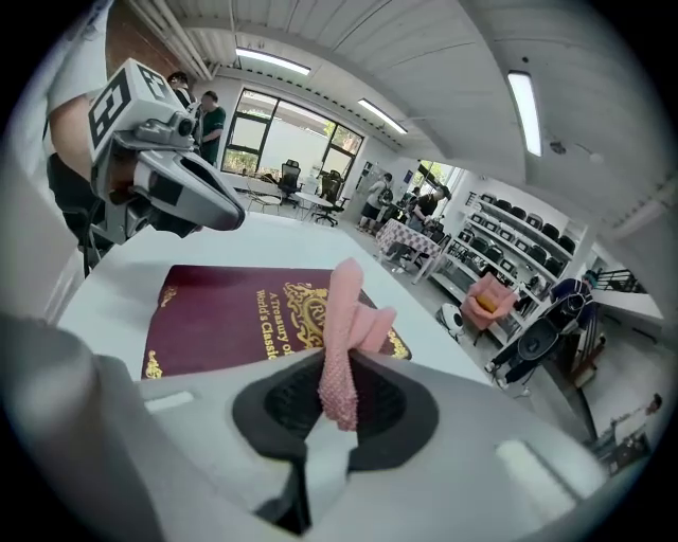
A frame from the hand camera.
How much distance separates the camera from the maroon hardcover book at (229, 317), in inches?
roughly 4.7 inches
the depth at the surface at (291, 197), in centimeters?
roughly 403.8 centimeters
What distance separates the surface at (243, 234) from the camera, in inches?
roughly 13.1 inches
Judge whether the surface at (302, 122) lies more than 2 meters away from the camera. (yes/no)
yes
